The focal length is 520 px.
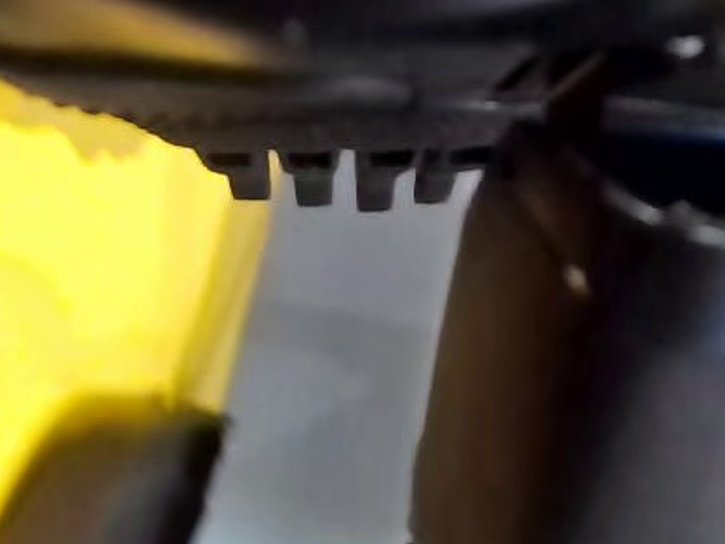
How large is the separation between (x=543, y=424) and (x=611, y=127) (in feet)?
0.096

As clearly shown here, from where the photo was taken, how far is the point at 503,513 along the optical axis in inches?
2.22

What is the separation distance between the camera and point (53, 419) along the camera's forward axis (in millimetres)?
248

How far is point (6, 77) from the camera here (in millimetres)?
52

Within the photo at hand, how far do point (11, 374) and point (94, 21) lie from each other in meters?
0.215

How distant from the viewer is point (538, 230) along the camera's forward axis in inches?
2.06

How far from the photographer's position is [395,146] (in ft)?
0.242

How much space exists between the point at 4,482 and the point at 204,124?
0.234 meters

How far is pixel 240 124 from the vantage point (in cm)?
6.4

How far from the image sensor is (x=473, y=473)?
2.44 inches

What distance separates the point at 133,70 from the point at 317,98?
0.060 ft

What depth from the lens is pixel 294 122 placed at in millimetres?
63

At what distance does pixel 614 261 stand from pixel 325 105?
0.032m

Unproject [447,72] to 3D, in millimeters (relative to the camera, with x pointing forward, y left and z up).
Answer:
(50, -8, 19)

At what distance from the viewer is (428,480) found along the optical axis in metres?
0.072

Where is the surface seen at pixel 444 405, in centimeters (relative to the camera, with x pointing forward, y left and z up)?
(7.0, -1.1, -1.8)

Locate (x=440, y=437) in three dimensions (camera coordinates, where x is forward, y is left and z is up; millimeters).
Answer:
(70, -10, -22)
